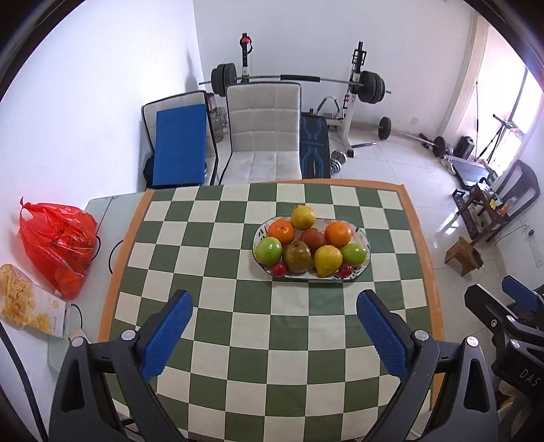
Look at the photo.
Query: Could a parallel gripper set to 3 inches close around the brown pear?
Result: Yep
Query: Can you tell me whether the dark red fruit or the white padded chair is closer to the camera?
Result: The dark red fruit
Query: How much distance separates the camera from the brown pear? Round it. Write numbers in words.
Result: Sixteen inches
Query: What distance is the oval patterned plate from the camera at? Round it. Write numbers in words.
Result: Nineteen inches
